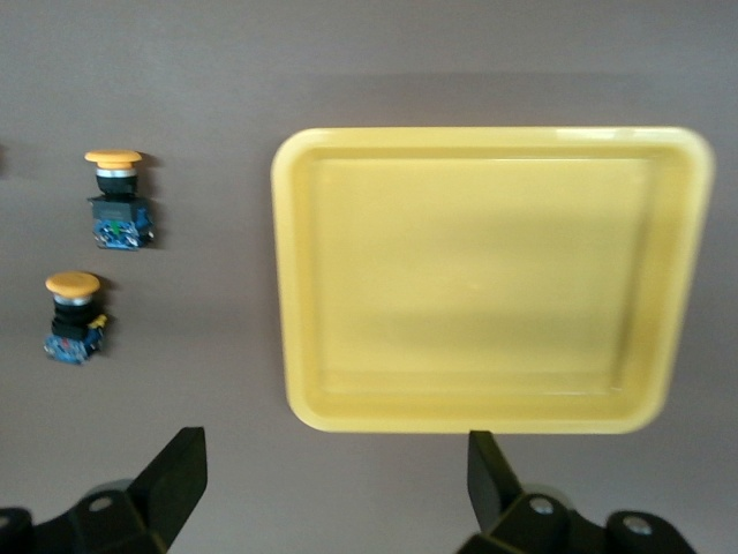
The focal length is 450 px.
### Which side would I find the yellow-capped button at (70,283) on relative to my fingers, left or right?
Left.

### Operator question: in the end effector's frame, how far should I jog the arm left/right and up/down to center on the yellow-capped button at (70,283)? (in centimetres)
Shift 24.5 cm to the left and 3.1 cm up.

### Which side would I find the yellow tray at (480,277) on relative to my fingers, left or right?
Right.

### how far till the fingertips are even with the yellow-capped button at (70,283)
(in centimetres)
The yellow-capped button at (70,283): 22.3 cm.

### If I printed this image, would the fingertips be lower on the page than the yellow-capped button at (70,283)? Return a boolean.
True.

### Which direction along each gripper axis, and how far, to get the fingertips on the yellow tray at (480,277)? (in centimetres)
The fingertips will meet the yellow tray at (480,277) after a gripper-frame move of 10.8 cm to the right, 3.4 cm up and 23.1 cm forward.

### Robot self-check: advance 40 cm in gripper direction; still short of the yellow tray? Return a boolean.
false

